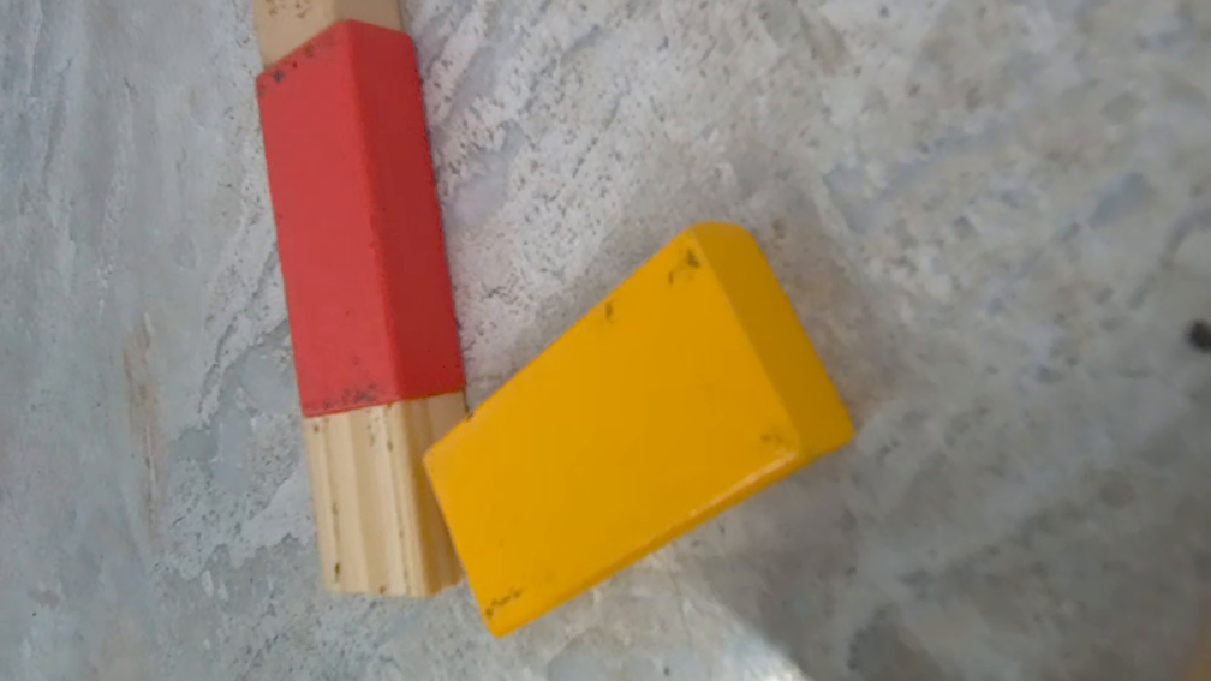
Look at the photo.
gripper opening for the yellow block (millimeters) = 28
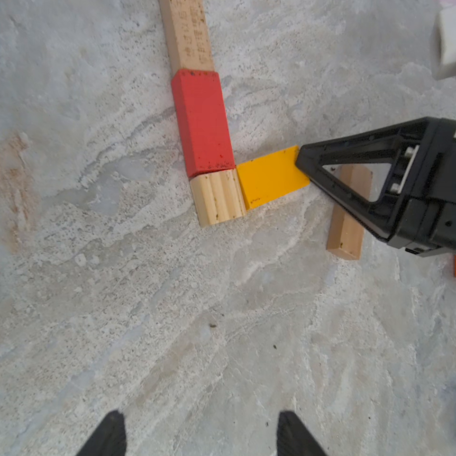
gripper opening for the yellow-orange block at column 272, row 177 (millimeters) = 29
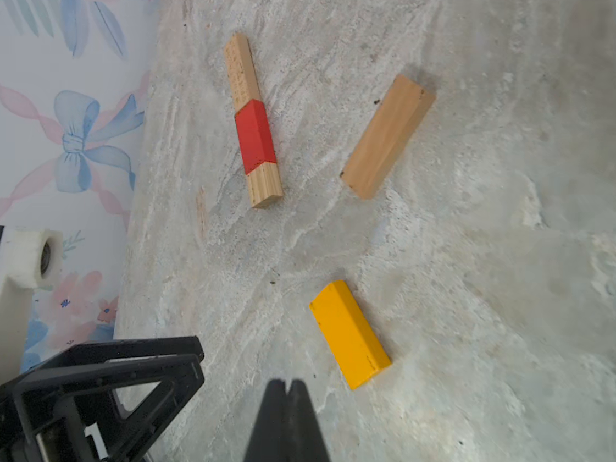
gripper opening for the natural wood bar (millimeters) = 28
